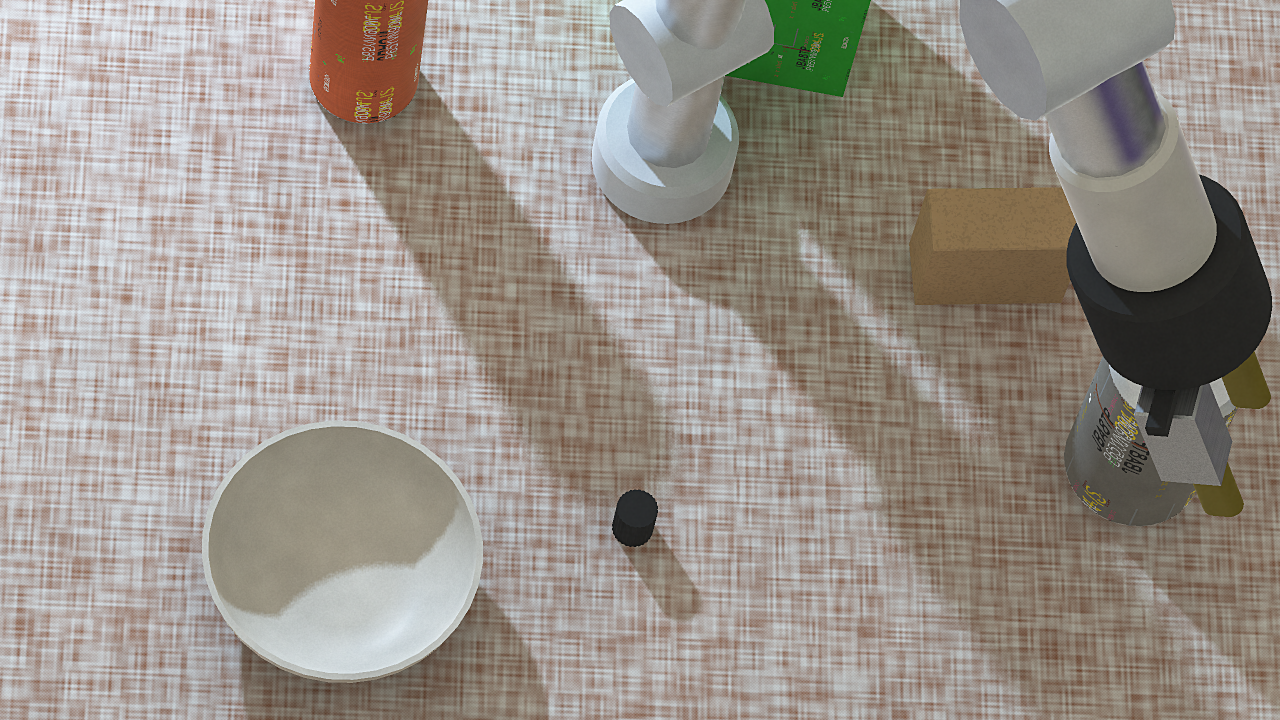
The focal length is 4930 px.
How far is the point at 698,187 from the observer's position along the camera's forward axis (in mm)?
2356

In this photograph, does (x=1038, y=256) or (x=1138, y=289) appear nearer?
(x=1138, y=289)

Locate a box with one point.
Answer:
[991, 246]

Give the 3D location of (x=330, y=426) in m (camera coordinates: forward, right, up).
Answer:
(2.278, -0.143, -0.031)

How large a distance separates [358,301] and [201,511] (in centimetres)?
13.2

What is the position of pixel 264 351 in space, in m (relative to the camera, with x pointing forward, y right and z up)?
(2.334, -0.178, 0.004)

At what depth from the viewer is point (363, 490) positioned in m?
2.298

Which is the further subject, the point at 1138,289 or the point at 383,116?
the point at 383,116

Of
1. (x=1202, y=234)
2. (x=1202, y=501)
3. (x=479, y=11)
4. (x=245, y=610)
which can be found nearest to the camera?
(x=1202, y=234)

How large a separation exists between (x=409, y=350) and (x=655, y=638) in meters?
0.185

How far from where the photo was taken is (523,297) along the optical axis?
2359mm

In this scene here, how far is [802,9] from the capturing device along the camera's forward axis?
7.715 feet

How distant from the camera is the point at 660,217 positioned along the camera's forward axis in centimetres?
237.3

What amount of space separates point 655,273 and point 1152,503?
26.4cm

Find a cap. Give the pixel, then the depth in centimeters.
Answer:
[635, 518], 229.1 centimeters

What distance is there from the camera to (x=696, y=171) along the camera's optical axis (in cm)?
235.8

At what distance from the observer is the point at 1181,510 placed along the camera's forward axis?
2.340 meters

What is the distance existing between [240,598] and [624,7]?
32.3cm

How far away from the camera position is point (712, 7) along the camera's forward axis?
2.211m
